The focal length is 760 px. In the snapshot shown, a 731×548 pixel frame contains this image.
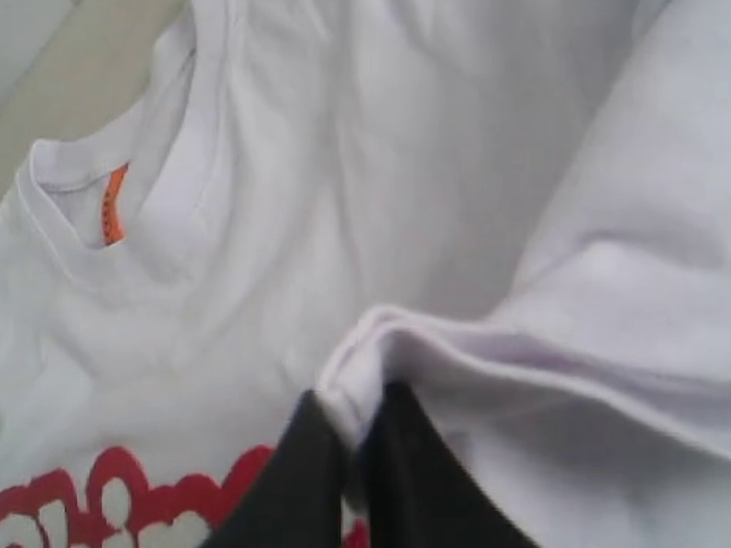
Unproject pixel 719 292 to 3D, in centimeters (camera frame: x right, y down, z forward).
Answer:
(5.6, 0.3, 12.3)

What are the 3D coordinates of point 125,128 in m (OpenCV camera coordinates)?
(-0.104, -0.063, 0.327)

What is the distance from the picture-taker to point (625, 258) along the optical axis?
0.13m

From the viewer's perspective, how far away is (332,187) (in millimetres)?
217

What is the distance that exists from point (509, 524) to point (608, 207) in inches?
2.66

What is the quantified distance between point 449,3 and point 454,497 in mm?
137

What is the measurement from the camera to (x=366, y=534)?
0.12m

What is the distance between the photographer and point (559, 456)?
5.53 inches

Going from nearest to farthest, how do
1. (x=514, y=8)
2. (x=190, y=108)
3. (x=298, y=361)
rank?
(x=514, y=8) < (x=298, y=361) < (x=190, y=108)

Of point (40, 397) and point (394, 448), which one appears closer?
point (394, 448)

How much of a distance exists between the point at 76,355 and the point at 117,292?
4.1 centimetres

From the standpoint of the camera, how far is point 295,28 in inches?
9.18

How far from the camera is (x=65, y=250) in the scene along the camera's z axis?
34.9 centimetres

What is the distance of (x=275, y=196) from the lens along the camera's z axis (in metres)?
0.24

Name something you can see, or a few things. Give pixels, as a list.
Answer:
- sleeve (481, 351)

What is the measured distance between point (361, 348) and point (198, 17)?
0.628ft

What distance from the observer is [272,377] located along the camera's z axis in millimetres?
225

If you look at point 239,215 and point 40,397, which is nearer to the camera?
point 239,215
